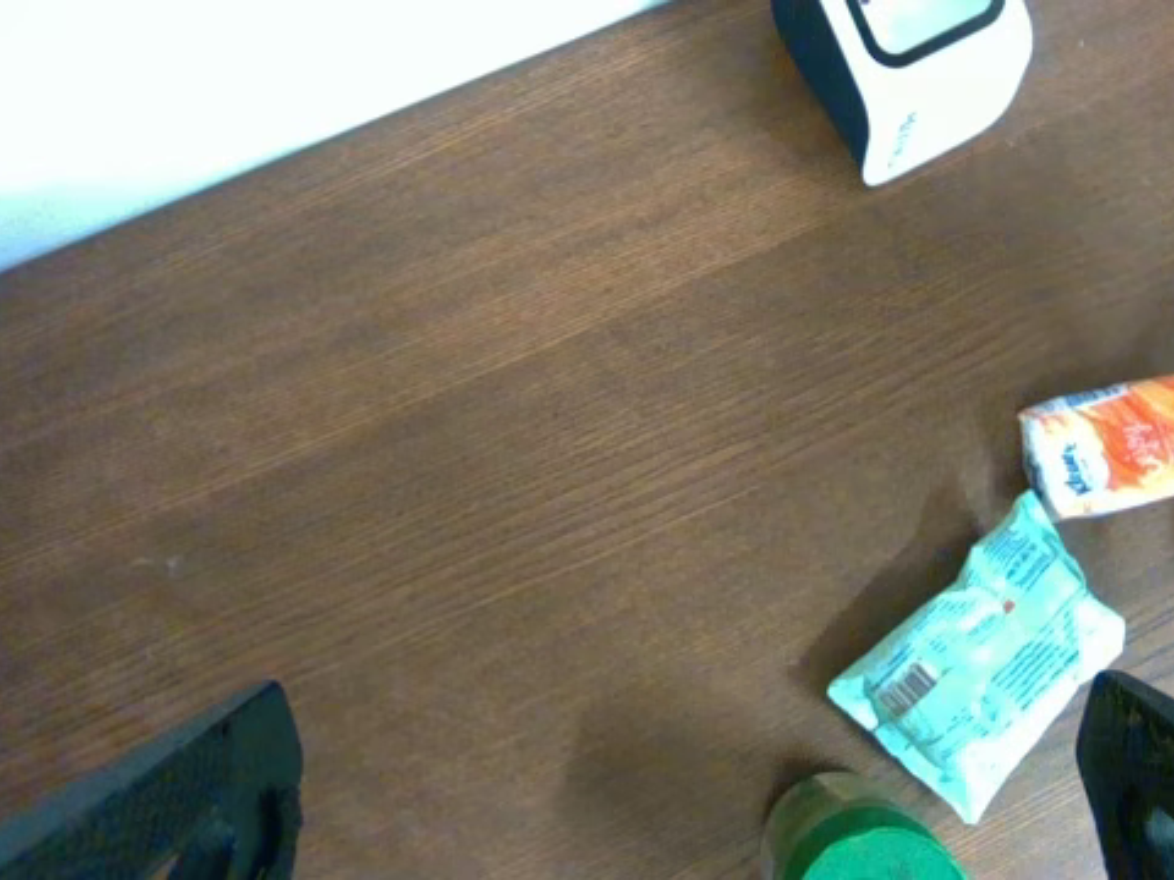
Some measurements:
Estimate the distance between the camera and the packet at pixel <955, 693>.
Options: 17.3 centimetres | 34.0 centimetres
34.0 centimetres
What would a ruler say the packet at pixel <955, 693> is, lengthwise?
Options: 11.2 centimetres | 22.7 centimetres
11.2 centimetres
